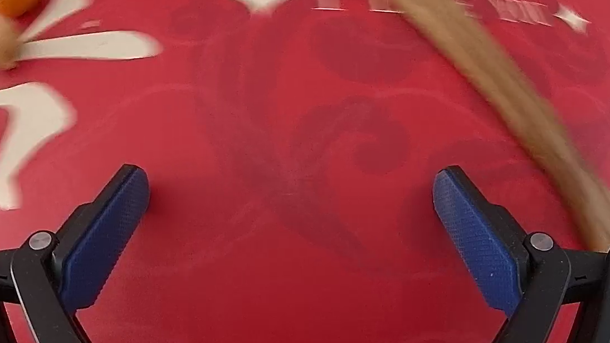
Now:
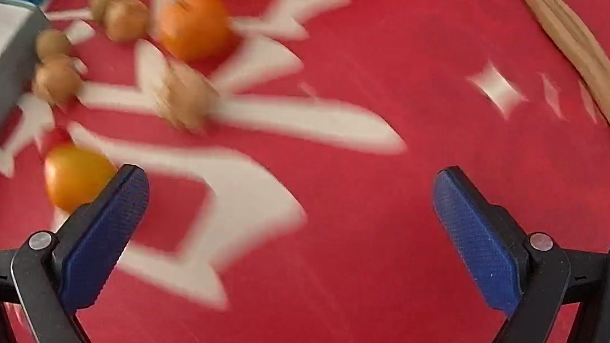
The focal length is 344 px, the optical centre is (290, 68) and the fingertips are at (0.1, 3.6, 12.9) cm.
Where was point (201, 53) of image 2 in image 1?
[17, 10]
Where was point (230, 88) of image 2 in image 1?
[38, 35]
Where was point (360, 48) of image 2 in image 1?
out of view
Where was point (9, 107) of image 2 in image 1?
out of view
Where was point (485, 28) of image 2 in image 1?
out of view
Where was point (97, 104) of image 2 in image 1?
out of view
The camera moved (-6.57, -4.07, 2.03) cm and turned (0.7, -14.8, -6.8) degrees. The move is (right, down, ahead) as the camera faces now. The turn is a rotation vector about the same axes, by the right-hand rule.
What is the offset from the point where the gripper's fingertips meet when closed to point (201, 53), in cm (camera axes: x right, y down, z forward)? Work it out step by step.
Same point in image 1: (17, 10)
Lens distortion: too large to triangulate
Depth ≈ 17.1 cm
Right of the camera = (x - centre x) · depth / focal length = (201 - 290) · 17.1 / 344 = -4.4 cm
Down from the camera = (y - centre y) · depth / focal length = (53 - 68) · 17.1 / 344 = -0.7 cm
From the fingertips = (right, down, depth) - fingertips = (-4.4, -0.7, 17.1) - (0.1, 3.6, 12.9) = (-4.5, -4.3, 4.2) cm
If I closed now, would that point be between the fingertips? no
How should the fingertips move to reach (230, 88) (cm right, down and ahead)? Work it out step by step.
Same point in image 1: (38, 35)
Lens distortion: too large to triangulate
Depth ≈ 16.6 cm
Right of the camera = (x - centre x) · depth / focal length = (230 - 290) · 16.6 / 344 = -2.9 cm
Down from the camera = (y - centre y) · depth / focal length = (88 - 68) · 16.6 / 344 = 1.0 cm
From the fingertips = (right, down, depth) - fingertips = (-2.9, 1.0, 16.6) - (0.1, 3.6, 12.9) = (-3.0, -2.6, 3.7) cm
If I closed now, would that point be between the fingertips? no
